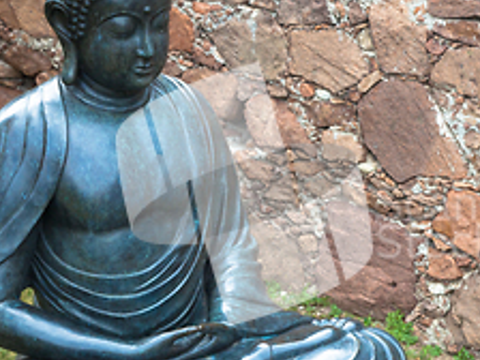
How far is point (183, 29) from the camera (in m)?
5.17
